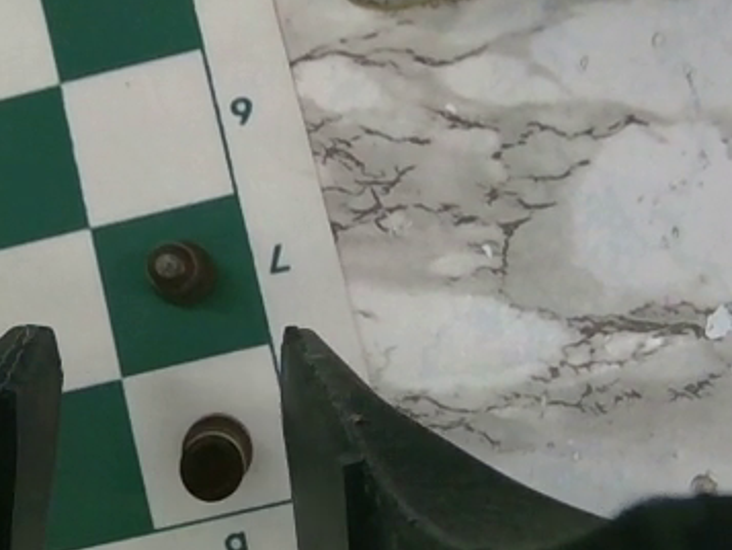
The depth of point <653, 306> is 8.9 inches.
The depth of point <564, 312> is 8.8 inches.
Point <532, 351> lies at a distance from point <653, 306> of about 1.2 inches.
